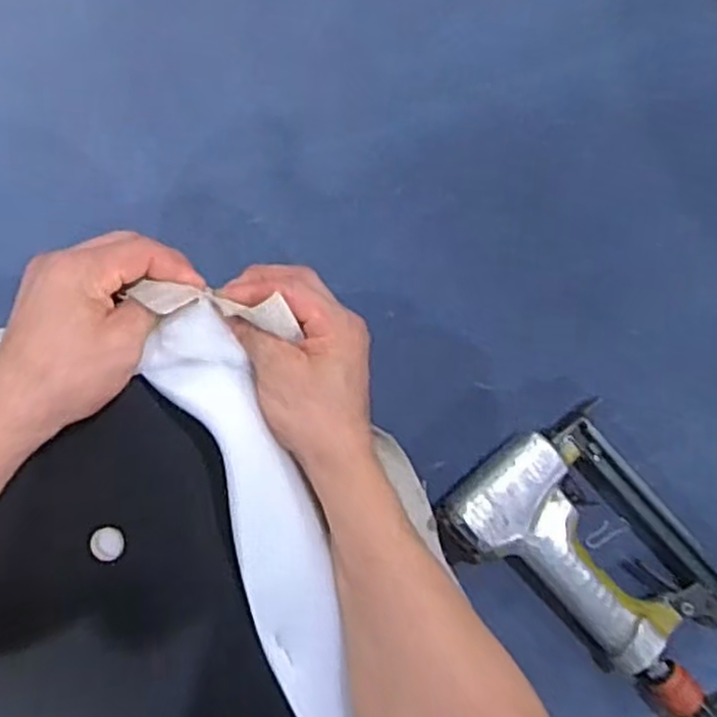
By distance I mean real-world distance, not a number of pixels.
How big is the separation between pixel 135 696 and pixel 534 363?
1.154ft

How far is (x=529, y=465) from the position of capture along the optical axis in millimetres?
513

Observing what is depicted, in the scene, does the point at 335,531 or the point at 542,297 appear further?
the point at 542,297

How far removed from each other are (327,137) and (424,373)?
19.3 centimetres

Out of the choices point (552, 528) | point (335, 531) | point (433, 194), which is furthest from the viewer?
point (433, 194)

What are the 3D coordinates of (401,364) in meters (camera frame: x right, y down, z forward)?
(0.031, 0.004, 0.546)

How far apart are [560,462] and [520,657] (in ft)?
0.477

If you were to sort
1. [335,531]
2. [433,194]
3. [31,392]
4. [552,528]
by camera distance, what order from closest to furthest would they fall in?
[31,392], [335,531], [552,528], [433,194]

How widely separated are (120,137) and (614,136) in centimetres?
38.4

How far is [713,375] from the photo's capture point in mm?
571

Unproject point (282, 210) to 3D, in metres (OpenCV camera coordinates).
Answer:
(-0.057, -0.111, 0.565)

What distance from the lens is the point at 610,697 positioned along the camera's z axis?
0.538m

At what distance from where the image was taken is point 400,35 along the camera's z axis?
584 millimetres

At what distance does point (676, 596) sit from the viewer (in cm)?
53.0

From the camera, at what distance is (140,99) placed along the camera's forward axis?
58.1 cm

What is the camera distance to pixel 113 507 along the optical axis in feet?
1.570

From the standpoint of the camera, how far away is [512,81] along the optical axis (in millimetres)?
587

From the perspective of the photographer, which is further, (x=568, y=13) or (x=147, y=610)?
(x=568, y=13)

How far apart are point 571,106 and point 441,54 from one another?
0.363ft

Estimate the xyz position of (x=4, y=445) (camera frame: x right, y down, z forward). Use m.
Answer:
(-0.186, 0.045, 0.401)

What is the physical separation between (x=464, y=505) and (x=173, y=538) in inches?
7.48

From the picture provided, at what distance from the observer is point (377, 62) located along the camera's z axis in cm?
58.2

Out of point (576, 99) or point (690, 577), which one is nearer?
point (690, 577)
